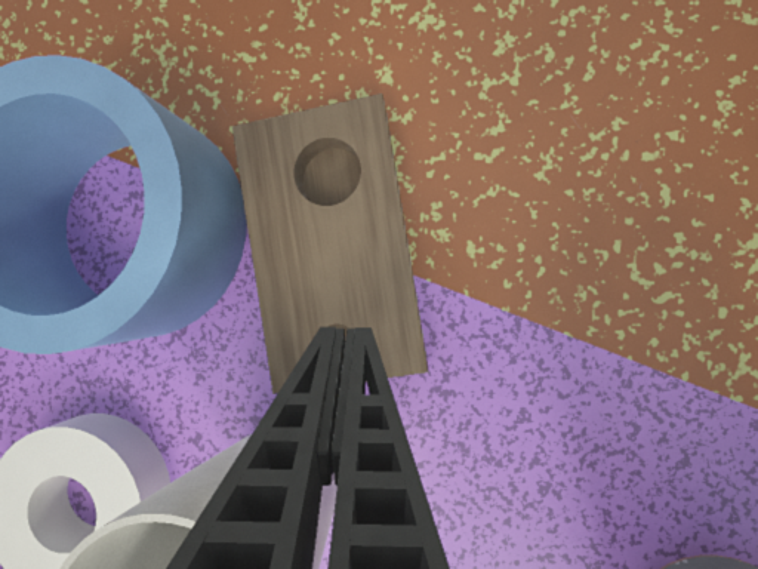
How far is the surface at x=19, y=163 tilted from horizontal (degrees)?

Approx. 90°

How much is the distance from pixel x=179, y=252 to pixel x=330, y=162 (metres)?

Approx. 0.073 m

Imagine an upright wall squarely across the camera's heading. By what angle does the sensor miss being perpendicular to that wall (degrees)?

Approx. 7°

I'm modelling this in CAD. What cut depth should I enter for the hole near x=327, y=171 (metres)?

Approx. 0.012 m

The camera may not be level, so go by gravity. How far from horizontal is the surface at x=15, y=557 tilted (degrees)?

Approx. 0°

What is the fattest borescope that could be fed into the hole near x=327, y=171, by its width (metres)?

Approx. 0.027 m

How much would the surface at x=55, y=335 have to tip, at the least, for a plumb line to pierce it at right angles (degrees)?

Approx. 0°

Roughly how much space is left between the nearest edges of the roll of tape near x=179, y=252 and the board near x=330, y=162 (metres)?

Approx. 0.006 m

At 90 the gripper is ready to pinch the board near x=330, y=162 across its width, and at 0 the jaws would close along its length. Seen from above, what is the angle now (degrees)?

Approx. 80°

